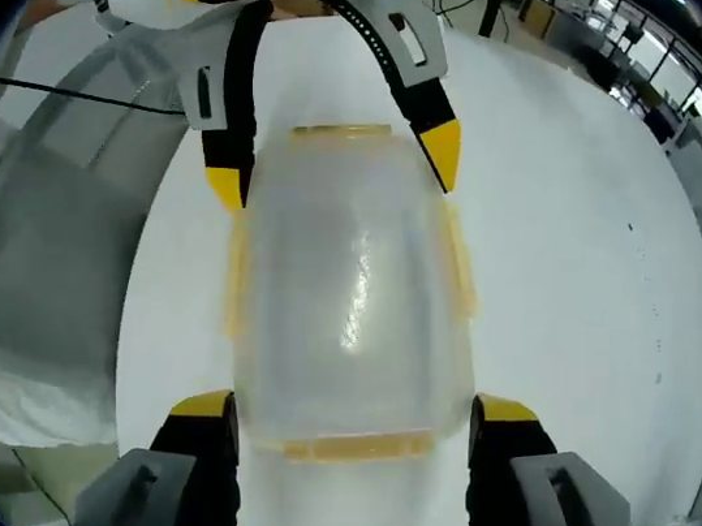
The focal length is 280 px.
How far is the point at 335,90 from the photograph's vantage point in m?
0.284

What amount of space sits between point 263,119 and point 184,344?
24.0cm

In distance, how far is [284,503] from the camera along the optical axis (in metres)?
0.135

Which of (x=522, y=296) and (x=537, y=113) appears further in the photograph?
(x=537, y=113)

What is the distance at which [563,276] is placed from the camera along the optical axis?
8.02 inches

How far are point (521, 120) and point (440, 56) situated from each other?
29.9cm

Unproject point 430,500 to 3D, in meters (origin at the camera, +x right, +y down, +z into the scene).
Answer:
(0.058, 0.170, 0.137)

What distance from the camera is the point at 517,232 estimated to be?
218 mm

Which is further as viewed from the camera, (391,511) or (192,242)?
(192,242)

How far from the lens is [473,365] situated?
17.5 cm

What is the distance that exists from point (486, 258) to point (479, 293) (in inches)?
1.24

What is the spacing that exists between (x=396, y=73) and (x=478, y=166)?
7.37 inches

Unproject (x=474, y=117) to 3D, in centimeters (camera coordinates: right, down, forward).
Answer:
(14.9, -17.7, 27.7)

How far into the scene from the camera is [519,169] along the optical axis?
9.77 inches

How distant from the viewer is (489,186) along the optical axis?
0.235 meters

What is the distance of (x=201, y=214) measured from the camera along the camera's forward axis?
218mm

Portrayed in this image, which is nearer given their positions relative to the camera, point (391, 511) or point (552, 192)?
point (391, 511)
